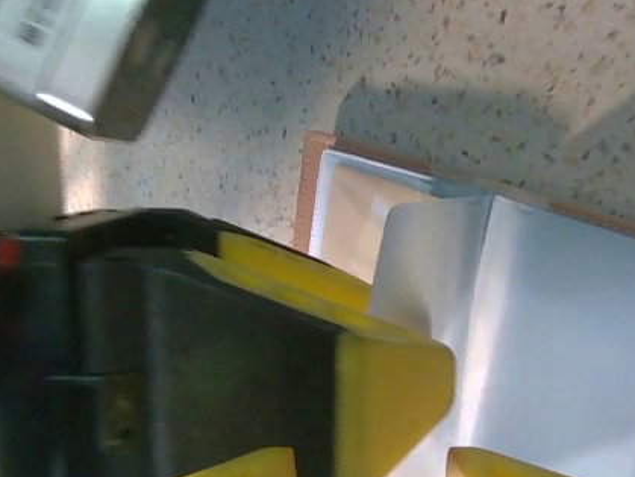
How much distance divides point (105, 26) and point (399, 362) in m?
0.083

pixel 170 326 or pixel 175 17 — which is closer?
pixel 170 326

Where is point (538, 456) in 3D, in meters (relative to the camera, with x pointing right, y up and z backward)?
(0.061, -0.061, -0.158)

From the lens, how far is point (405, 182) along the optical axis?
0.195m

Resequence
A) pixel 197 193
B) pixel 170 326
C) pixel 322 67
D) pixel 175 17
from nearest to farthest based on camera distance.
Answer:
pixel 170 326, pixel 175 17, pixel 322 67, pixel 197 193

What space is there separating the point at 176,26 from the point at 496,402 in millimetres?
129

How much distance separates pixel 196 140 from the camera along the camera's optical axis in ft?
0.975

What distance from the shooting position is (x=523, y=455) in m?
0.162

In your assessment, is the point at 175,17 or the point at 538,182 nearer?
the point at 175,17

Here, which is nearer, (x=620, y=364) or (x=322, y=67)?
(x=620, y=364)

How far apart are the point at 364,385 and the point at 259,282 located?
2.9 centimetres

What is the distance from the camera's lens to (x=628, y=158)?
0.476ft

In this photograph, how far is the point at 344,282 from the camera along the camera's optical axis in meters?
0.163

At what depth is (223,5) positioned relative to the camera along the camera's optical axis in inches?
10.64

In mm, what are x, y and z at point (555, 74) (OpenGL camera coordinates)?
(65, 45, -158)

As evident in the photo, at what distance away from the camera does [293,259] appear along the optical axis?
6.51 inches

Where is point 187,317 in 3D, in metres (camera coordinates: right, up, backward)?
(-0.022, -0.014, -0.103)

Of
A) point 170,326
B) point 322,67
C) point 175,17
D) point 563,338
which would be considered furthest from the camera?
point 322,67

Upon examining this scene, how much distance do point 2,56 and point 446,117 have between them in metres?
0.122

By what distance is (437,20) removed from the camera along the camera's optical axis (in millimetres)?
185

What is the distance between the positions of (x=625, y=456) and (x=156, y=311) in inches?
4.71

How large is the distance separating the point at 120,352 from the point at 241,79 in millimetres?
181

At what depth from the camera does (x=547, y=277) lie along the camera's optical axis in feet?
0.500
